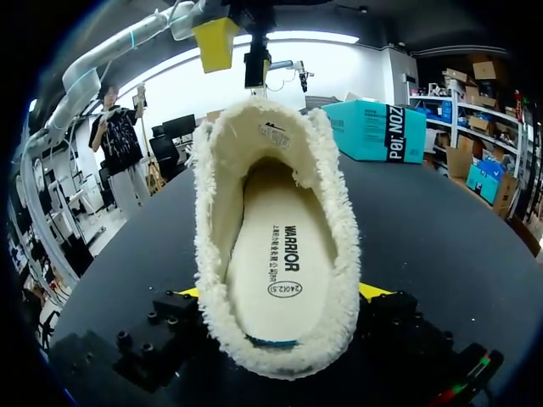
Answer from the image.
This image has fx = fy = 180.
(1) Which would the camera see as farther away: the spot at pixel [151, 120] or the spot at pixel [137, 158]?
Solution: the spot at pixel [151, 120]
(2) Work out which of the spot at pixel [230, 309] and the spot at pixel [360, 186] is closer to the camera.
Solution: the spot at pixel [230, 309]
(3) Work out how far the spot at pixel [281, 71] is from the camera's viewpoint.
Solution: 2.27 m
(4) depth of the spot at pixel [232, 86]
Solution: 2.43 m
